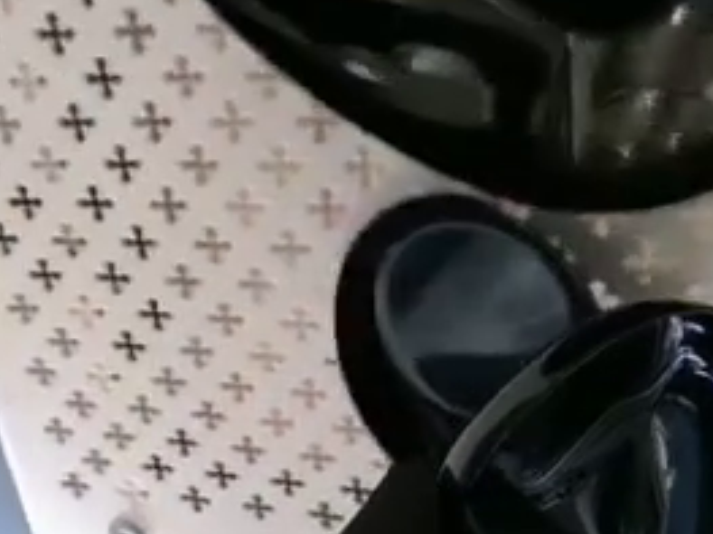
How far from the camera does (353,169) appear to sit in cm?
15.6

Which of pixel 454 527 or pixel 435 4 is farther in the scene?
pixel 435 4

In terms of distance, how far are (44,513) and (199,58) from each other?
0.419 feet

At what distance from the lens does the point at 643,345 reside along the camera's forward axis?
110 mm

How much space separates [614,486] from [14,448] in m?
0.153

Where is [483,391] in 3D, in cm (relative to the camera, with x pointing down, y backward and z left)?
(2.2, -15.4, -2.2)

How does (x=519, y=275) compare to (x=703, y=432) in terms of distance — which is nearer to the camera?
(x=703, y=432)

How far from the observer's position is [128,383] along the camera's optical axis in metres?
0.191

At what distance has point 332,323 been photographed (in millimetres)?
170

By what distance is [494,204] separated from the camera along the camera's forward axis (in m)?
0.151

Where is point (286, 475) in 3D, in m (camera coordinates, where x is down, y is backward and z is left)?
(0.046, -0.192, 0.016)

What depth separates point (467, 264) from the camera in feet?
0.501

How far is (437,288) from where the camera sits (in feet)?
0.508

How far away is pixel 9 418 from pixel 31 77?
8.5 centimetres

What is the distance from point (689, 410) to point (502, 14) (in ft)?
0.192

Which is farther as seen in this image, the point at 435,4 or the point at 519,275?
the point at 519,275

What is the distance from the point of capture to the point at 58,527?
22.0 cm

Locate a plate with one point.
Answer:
(589, 448)
